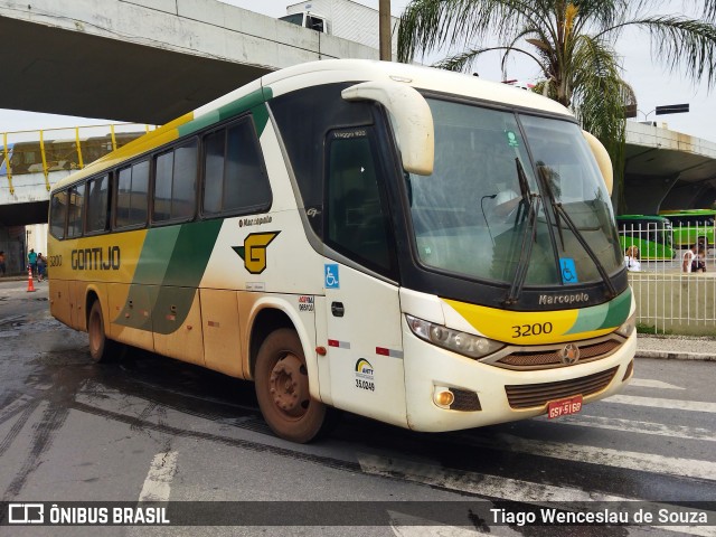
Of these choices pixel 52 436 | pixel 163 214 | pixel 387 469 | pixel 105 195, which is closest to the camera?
pixel 387 469

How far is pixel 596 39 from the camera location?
41.4 ft

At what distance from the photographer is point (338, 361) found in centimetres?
478

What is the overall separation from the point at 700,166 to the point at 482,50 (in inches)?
1627

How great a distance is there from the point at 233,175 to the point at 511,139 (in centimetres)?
277

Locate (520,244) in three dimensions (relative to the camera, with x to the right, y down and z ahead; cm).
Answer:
(114, -17, 444)

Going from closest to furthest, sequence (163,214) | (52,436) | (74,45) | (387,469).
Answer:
(387,469)
(52,436)
(163,214)
(74,45)

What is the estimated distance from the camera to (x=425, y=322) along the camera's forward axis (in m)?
4.14

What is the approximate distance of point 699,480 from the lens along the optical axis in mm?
4512

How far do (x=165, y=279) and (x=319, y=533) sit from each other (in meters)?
4.61

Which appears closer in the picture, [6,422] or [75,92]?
[6,422]

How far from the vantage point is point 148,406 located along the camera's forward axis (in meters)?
7.11

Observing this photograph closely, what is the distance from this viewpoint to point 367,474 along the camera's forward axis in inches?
185

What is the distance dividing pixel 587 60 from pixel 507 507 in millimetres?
10834

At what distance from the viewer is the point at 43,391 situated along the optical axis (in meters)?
8.03

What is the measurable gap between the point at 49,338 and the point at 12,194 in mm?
19345

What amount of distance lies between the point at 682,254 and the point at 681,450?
7.34m

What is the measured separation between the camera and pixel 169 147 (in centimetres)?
769

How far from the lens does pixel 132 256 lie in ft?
28.0

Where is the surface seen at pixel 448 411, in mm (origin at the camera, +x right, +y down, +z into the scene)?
(591, 935, 4141)

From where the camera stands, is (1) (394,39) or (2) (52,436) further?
(1) (394,39)

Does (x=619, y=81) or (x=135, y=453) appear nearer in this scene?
(x=135, y=453)

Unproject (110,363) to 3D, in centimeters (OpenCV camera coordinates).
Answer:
(-397, 151, 1012)
